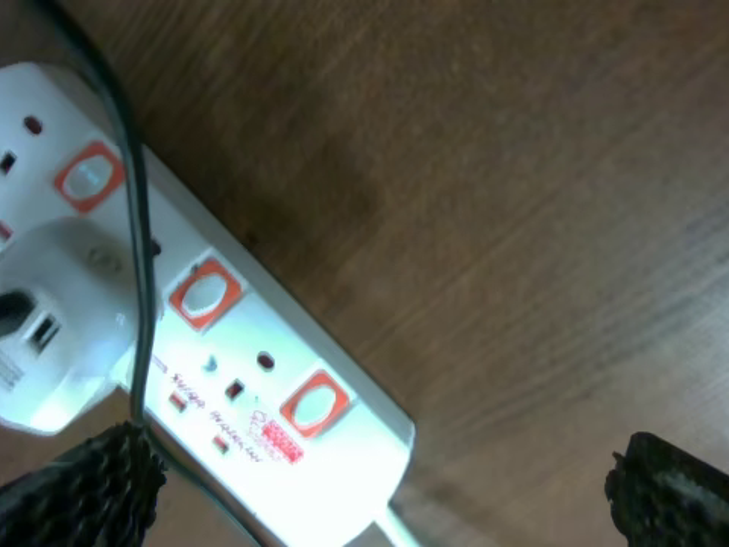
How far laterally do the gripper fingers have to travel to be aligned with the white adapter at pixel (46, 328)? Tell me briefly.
10.1 centimetres left.
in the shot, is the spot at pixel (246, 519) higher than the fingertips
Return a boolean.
False.
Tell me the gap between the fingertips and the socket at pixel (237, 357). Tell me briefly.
Around 9.7 centimetres, I'd say.
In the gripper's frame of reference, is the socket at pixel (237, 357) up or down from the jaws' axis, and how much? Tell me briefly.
Move the gripper 2.9 centimetres down.
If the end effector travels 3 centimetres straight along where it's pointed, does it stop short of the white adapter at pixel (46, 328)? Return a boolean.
True
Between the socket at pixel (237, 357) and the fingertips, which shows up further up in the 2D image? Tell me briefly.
The socket at pixel (237, 357) is further up in the 2D image.
